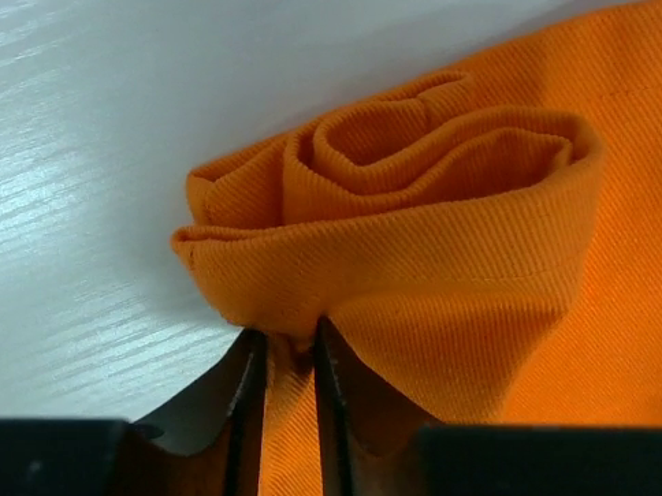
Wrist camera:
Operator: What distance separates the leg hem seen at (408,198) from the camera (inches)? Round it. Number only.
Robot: 5
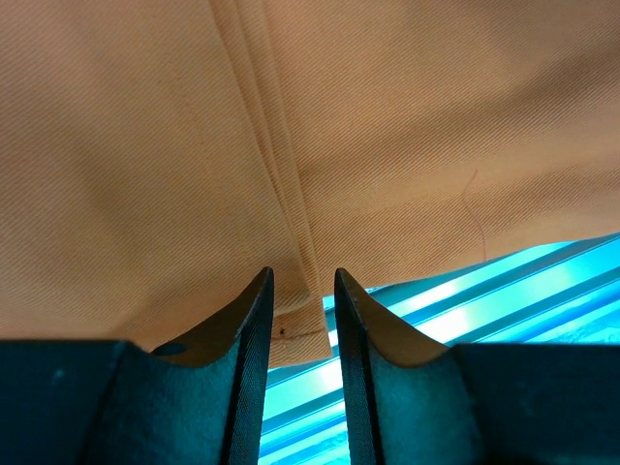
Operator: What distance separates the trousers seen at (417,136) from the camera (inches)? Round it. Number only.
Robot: 6
